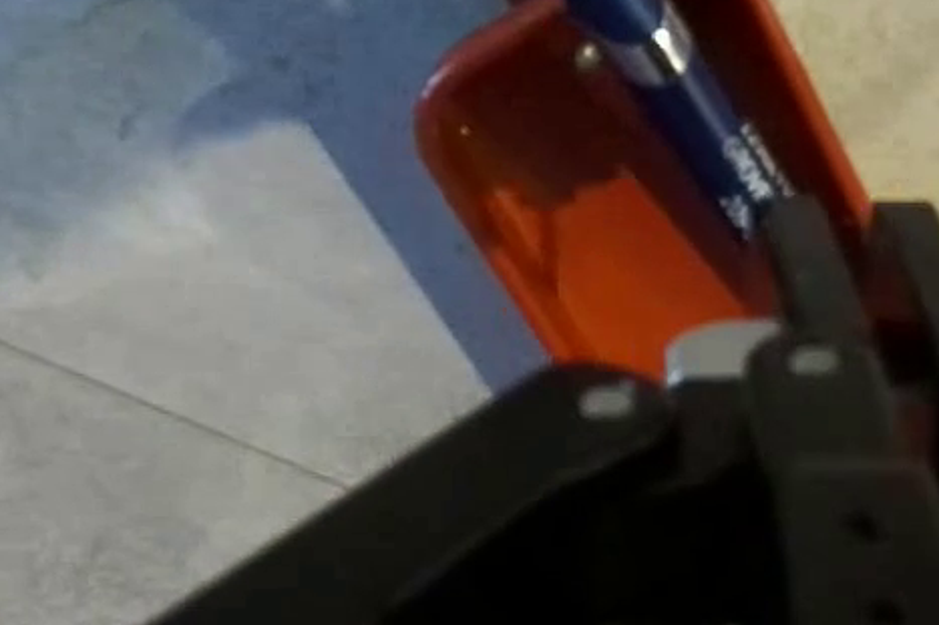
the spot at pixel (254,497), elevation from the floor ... 0 mm.
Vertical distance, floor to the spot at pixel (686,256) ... 28 mm.
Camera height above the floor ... 218 mm.
